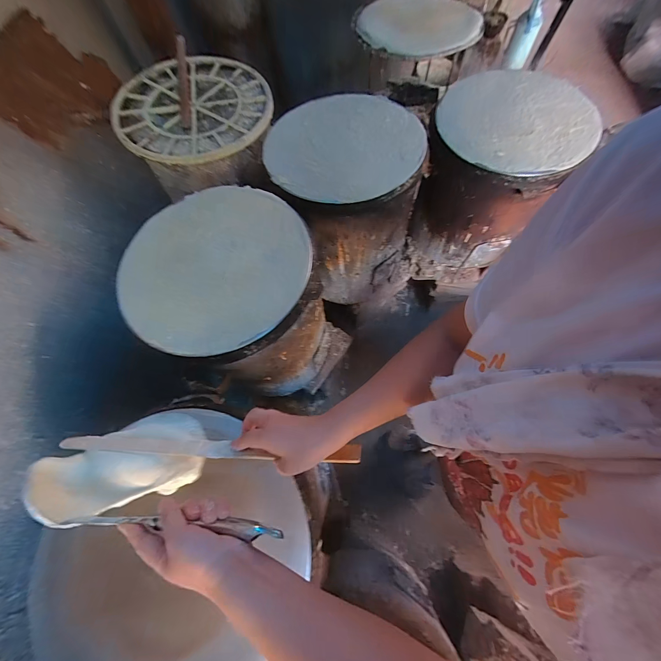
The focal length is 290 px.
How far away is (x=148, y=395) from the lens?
86.6 cm

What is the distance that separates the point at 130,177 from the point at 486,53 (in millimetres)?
2437

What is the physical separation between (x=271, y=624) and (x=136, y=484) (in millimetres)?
267

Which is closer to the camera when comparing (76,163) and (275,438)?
(275,438)

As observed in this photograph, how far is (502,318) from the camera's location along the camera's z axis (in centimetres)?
24.8

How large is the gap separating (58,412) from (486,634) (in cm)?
109.8

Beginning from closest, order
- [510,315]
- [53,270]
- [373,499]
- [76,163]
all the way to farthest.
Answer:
[510,315] < [53,270] < [76,163] < [373,499]

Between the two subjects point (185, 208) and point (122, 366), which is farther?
point (122, 366)

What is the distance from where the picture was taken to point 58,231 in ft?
2.465

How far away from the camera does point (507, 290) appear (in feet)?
0.794

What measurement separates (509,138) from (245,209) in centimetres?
65.9

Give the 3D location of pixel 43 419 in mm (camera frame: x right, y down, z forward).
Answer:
(-597, 185, 608)

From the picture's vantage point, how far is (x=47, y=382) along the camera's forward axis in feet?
2.112

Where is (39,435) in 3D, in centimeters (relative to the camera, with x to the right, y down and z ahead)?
(-58.6, 21.1, 58.9)

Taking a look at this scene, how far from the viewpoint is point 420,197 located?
910 mm

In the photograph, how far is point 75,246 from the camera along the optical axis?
0.789m

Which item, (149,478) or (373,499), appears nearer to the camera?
(149,478)

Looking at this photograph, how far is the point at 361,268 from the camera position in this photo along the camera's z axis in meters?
0.873

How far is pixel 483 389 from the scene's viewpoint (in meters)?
0.246

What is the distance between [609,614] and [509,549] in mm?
129

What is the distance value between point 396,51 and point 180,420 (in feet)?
3.705

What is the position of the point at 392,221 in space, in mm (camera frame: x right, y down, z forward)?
(154, -271, 728)

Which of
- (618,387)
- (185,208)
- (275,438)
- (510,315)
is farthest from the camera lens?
(185,208)
